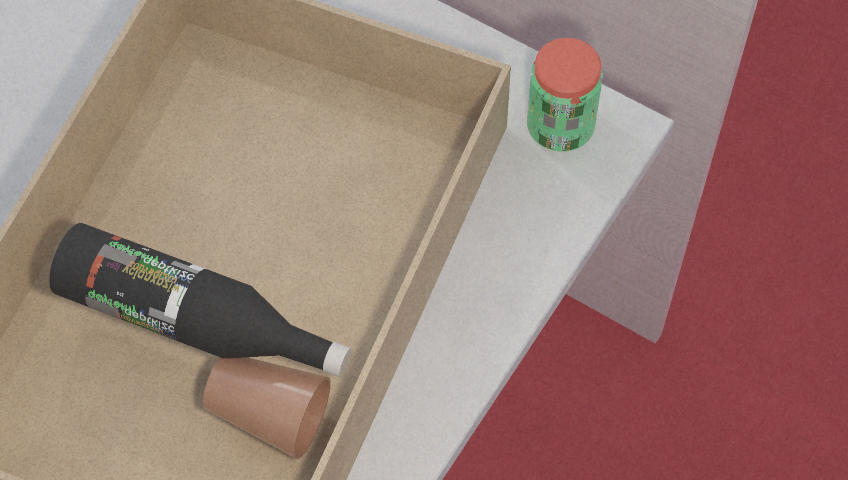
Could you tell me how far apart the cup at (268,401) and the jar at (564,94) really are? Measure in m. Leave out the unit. 0.4
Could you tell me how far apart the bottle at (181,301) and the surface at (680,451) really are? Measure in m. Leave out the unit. 1.2
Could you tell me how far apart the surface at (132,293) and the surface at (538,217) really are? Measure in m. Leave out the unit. 0.4
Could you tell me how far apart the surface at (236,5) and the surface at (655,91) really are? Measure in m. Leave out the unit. 0.6
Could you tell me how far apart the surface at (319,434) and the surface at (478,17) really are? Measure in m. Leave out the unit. 0.7
